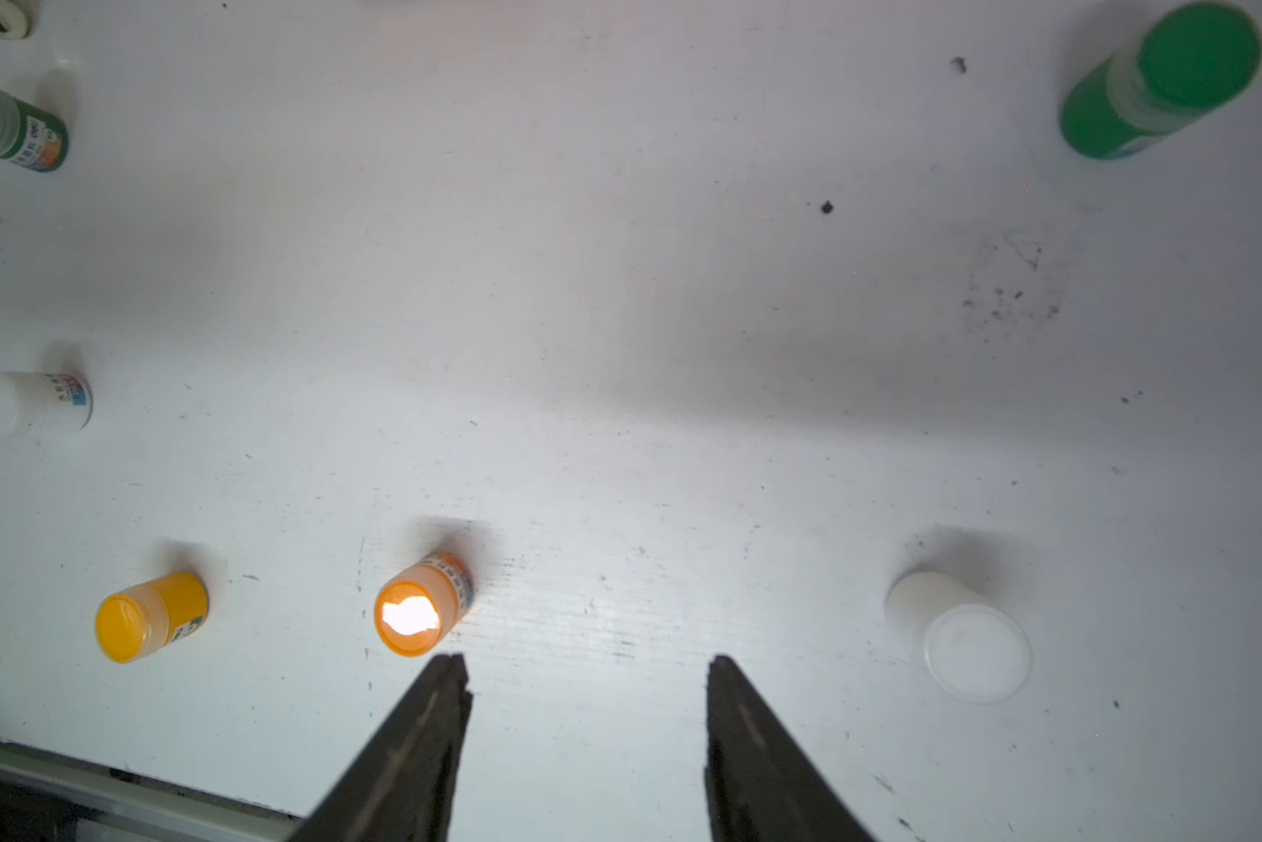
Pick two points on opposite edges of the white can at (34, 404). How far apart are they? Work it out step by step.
True span ≈ 3.0 cm
Endpoints: (34, 373), (34, 431)
Apparent span = 431 - 373 = 58 px
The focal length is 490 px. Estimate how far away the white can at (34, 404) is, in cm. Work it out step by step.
Distance from the camera = focal length · true span / apparent span = 490 · 3.0 / 58 = 25.3 cm
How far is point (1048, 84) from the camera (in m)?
0.19
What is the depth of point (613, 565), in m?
0.23
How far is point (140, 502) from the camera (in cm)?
28.1
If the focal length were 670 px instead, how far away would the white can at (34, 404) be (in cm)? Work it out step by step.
Distance from the camera = focal length · true span / apparent span = 670 · 3.0 / 58 = 34.7 cm
